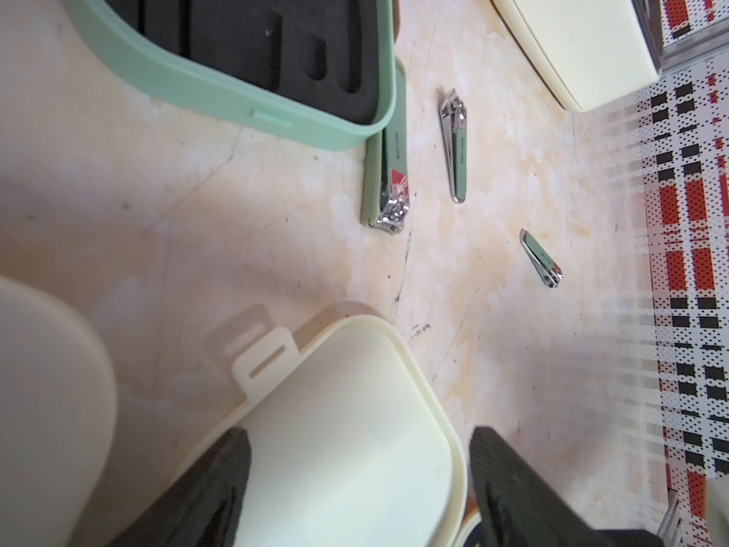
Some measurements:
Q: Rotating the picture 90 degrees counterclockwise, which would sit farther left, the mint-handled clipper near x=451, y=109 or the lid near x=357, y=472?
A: The mint-handled clipper.
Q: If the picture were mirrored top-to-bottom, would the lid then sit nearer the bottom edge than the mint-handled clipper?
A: No.
